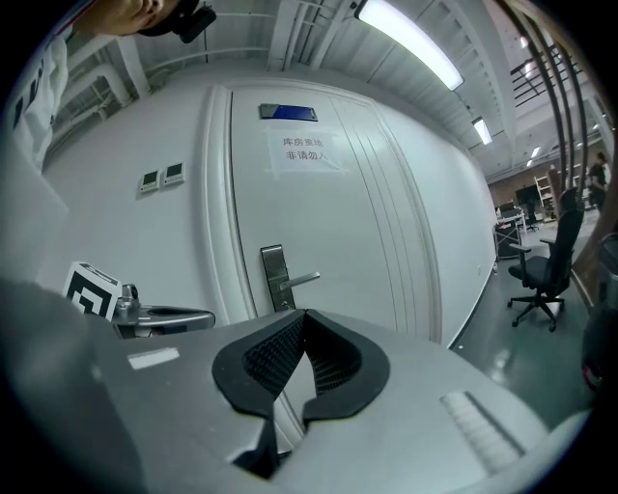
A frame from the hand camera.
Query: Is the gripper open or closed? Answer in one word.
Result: Closed
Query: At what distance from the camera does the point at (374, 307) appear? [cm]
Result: 54.4
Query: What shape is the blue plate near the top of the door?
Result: The blue plate is a rectangle that is wider than it is tall.
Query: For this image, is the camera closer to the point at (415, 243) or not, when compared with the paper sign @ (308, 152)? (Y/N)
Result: N.
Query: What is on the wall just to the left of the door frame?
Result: Two small thermostat-like panels are on the wall to the left of the door frame.
